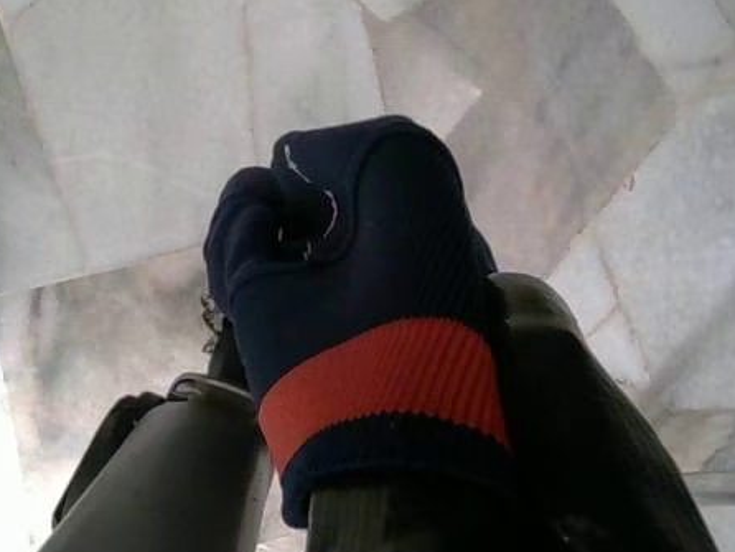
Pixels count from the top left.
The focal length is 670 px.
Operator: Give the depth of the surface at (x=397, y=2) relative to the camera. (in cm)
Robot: Its depth is about 62.3 centimeters.
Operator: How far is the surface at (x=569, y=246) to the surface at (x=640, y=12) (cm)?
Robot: Looks like 23.2 centimeters.
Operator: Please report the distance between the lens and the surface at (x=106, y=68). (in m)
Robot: Looks like 0.600 meters.
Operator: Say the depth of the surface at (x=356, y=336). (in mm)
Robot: Maybe 69 millimeters.
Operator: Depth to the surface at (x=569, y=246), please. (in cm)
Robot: Estimated at 68.5 centimeters.
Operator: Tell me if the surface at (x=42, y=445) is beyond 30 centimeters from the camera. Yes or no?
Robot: Yes
